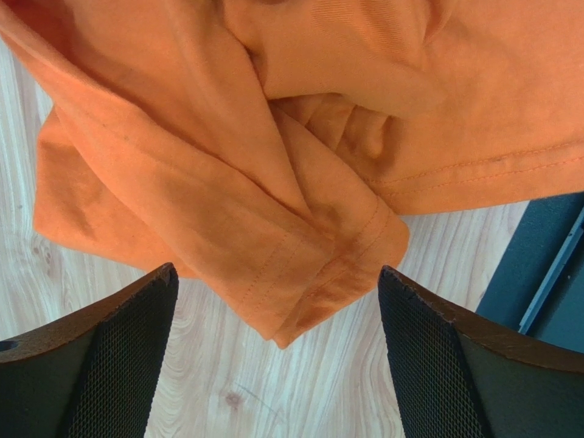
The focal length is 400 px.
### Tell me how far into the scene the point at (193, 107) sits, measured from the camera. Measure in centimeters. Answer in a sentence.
The picture puts the point at (193, 107) at a depth of 15.3cm.

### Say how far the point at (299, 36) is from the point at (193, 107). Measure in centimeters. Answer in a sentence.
From the point at (299, 36) to the point at (193, 107) it is 4.9cm.

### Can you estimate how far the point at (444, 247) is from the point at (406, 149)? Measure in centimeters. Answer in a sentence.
The point at (444, 247) lies at a distance from the point at (406, 149) of about 5.2cm.

